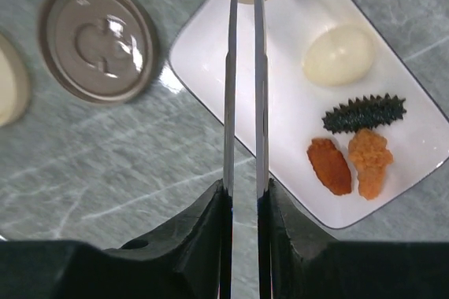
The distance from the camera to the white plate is 26.4 centimetres.
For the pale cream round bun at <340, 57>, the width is 6.3 centimetres.
